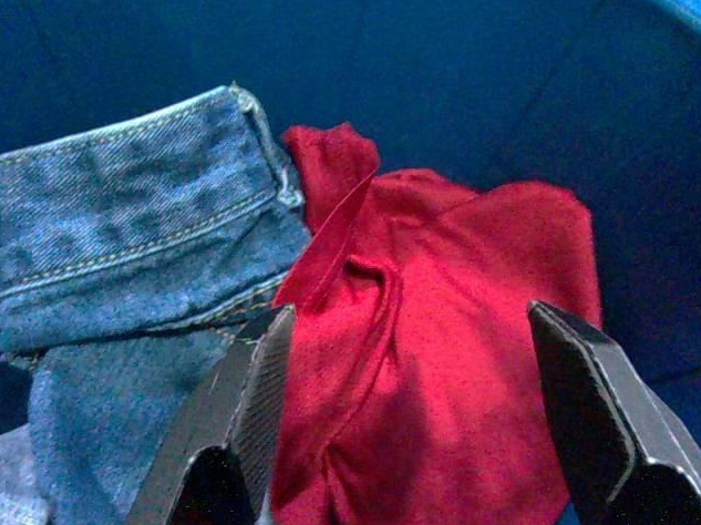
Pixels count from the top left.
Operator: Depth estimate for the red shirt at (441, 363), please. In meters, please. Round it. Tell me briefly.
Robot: The estimated depth of the red shirt at (441, 363) from the camera is 0.17 meters.
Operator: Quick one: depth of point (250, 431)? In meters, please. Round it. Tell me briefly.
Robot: The range from the camera to point (250, 431) is 0.08 meters.
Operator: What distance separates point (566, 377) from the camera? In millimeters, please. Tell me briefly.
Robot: In this image, the depth of point (566, 377) is roughly 88 millimeters.
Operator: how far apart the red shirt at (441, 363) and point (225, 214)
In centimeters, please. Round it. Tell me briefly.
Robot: The actual distance between the red shirt at (441, 363) and point (225, 214) is close to 10 centimeters.
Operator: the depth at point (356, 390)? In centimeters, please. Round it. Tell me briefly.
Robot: The camera sees point (356, 390) at a depth of 16 centimeters.
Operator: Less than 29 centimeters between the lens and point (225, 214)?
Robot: yes
